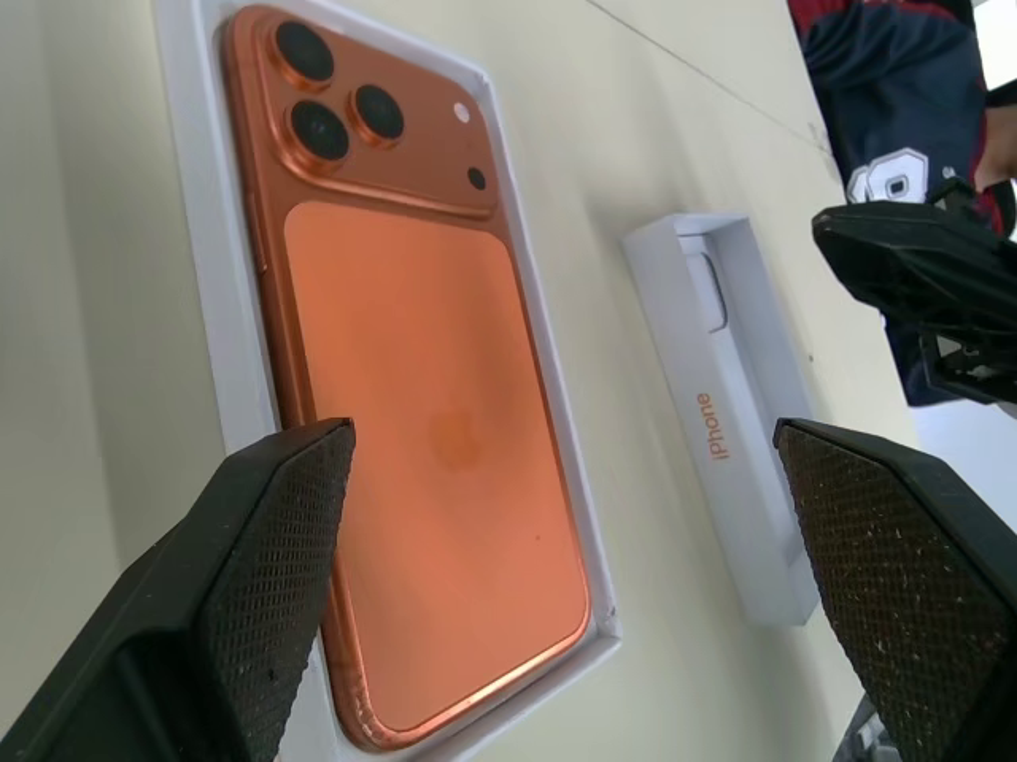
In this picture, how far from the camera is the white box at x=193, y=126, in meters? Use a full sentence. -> The white box at x=193, y=126 has a depth from the camera of 0.129 m.
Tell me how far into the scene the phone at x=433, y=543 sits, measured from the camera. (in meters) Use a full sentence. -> The camera is separated from the phone at x=433, y=543 by 0.131 m.
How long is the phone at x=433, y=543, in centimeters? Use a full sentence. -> At full length, the phone at x=433, y=543 measures close to 15.6 cm.
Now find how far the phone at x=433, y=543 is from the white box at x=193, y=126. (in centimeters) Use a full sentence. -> From the white box at x=193, y=126 to the phone at x=433, y=543 it is 10.0 cm.
